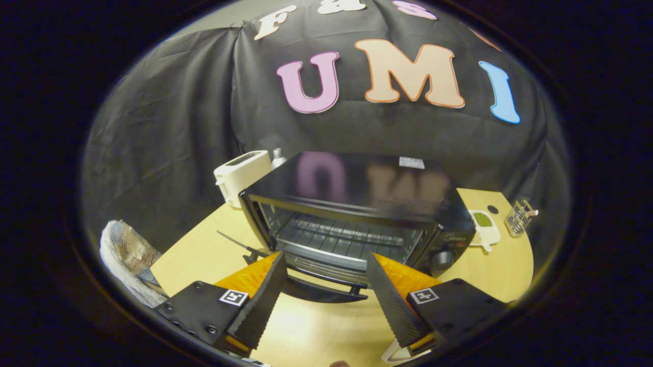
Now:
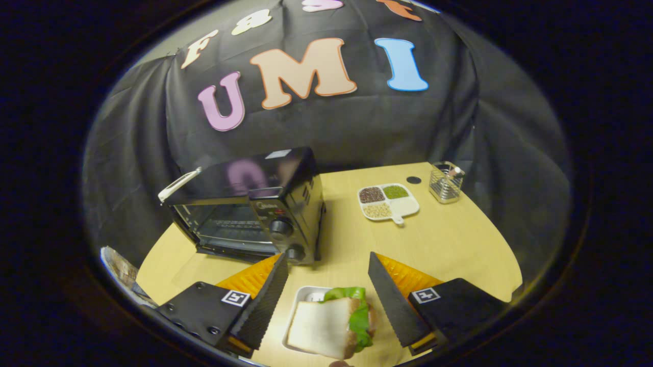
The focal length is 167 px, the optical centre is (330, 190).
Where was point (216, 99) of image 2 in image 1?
[301, 77]
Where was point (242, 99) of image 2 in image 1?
[338, 82]
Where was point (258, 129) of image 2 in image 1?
[350, 120]
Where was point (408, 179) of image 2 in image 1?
[488, 208]
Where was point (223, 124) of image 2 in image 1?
[306, 106]
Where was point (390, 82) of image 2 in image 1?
[492, 108]
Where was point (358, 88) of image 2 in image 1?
[465, 105]
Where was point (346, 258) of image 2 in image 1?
hidden
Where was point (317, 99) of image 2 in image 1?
[424, 105]
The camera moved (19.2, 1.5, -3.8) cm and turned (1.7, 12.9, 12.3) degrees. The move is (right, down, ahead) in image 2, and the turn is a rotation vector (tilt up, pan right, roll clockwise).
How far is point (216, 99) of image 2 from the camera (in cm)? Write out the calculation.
Same point in image 1: (301, 77)
Lens distortion: too large to triangulate
Depth by eye ≈ 52.7 cm
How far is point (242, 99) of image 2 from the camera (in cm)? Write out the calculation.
Same point in image 1: (338, 82)
Lens distortion: too large to triangulate
Depth by eye ≈ 53.3 cm
